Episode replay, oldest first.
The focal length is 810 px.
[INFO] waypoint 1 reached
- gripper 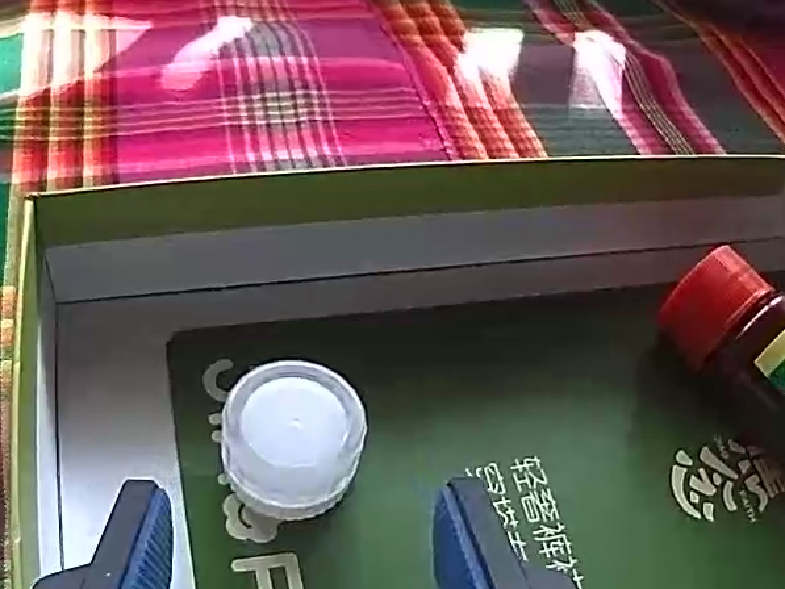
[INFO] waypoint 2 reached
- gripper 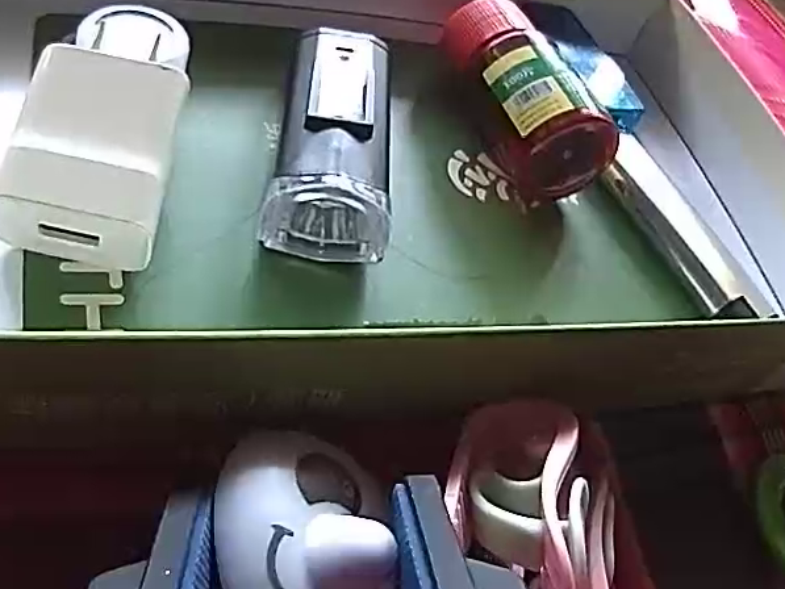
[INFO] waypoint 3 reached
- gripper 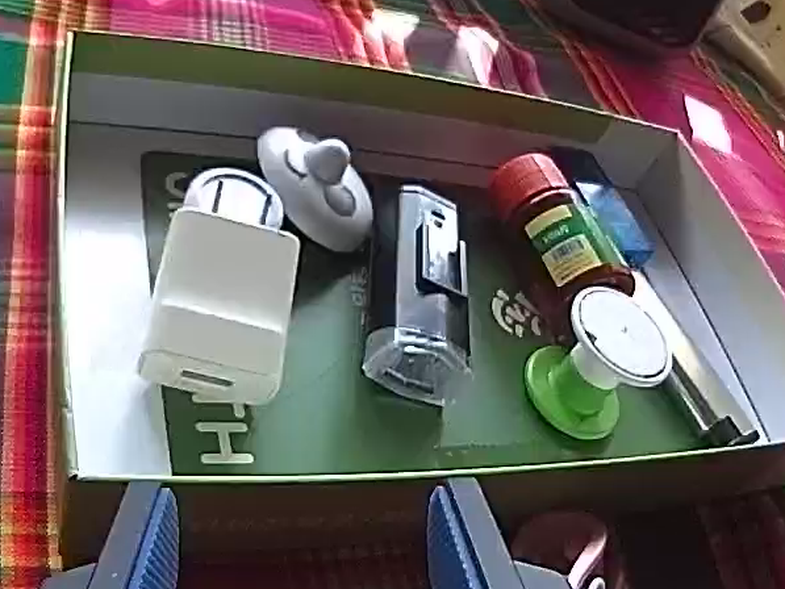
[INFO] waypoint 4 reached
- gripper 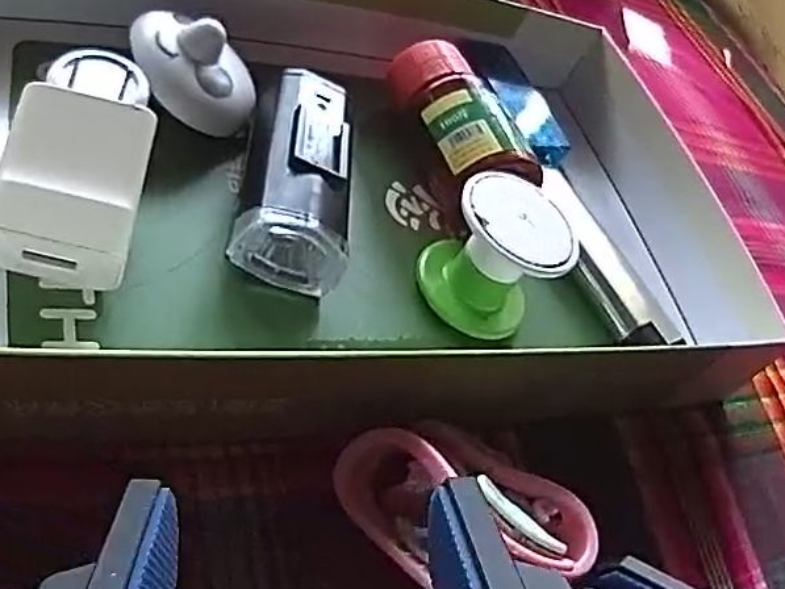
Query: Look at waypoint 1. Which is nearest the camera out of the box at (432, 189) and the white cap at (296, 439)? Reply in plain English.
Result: That would be the white cap.
